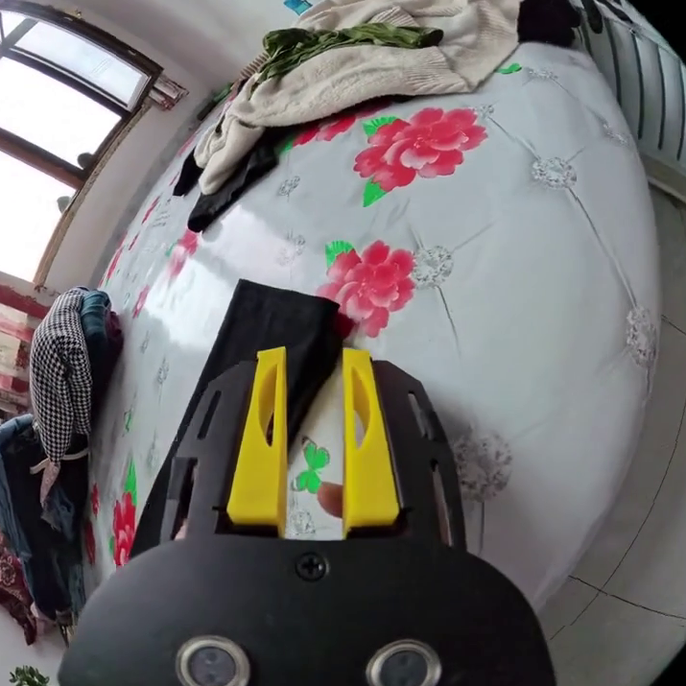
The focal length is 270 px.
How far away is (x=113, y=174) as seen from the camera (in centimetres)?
99.1

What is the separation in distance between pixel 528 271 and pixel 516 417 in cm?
8.0

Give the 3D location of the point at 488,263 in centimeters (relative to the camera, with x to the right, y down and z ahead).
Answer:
(8.7, -4.7, 14.6)

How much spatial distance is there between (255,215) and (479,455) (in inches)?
13.14

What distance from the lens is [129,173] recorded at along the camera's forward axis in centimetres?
106.7

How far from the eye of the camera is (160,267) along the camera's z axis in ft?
1.512

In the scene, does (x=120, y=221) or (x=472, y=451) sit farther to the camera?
(x=120, y=221)

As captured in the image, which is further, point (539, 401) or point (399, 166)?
point (399, 166)

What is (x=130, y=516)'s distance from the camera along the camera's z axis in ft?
0.824

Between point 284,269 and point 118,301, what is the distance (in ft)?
2.333

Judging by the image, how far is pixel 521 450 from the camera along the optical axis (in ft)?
0.349

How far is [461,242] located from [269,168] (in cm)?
31.3

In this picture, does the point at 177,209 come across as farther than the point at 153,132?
No

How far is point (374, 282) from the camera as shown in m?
0.184

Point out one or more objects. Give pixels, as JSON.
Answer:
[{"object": "pants", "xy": [267, 335]}]

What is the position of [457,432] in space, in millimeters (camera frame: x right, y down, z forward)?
(58, 43, 125)

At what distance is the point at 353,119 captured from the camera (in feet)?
0.916

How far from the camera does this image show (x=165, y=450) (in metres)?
0.249
